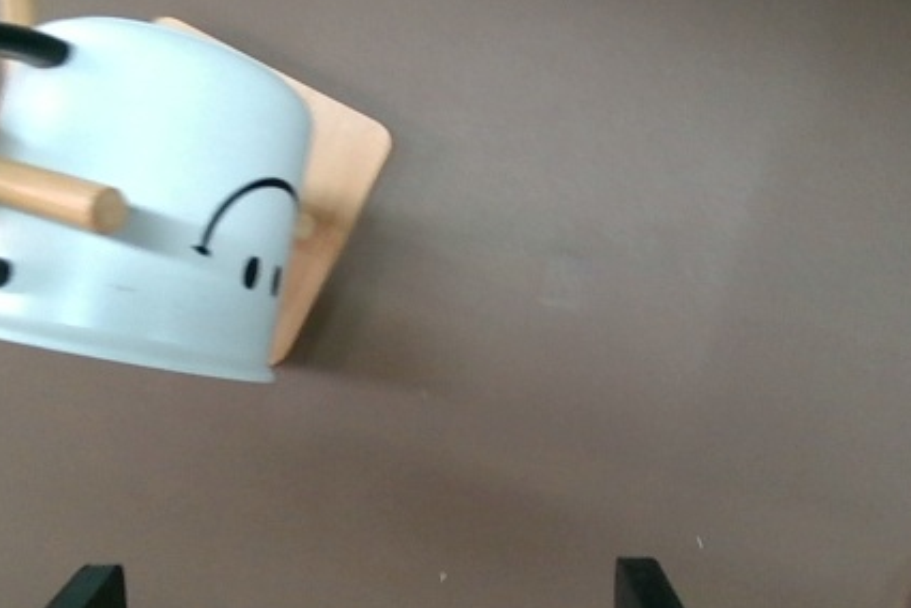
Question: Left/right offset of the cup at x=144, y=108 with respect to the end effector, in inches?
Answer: 2.5 inches to the left

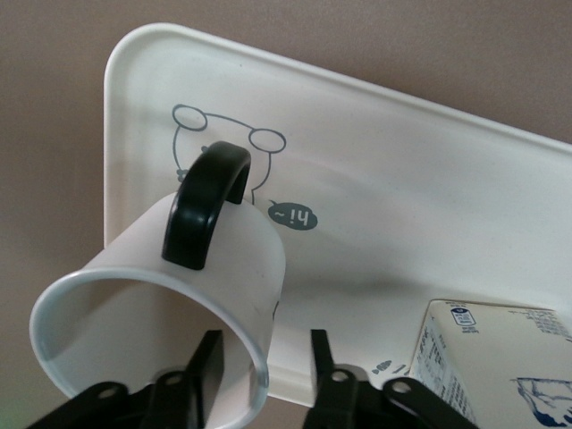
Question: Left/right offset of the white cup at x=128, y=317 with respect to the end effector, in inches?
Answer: 2.9 inches to the left

